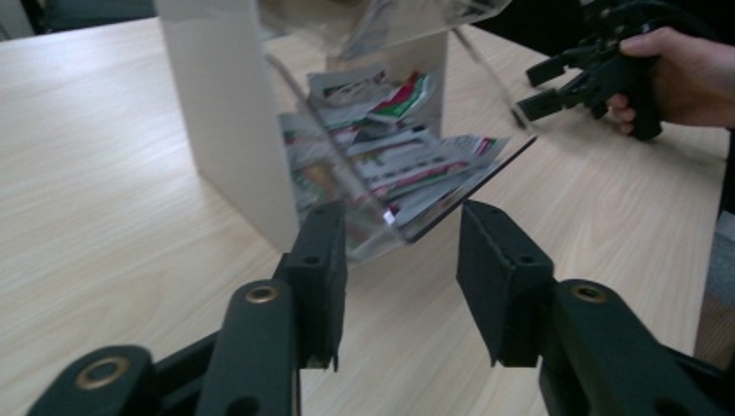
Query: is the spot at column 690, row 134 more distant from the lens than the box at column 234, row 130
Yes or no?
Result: yes
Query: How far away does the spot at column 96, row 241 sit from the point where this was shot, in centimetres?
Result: 22.1 cm
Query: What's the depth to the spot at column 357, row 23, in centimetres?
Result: 12.5 cm
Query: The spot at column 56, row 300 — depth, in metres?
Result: 0.193 m
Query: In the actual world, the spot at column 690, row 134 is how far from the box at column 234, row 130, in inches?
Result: 19.6 in
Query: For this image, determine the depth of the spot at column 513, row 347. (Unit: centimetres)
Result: 7.7 cm
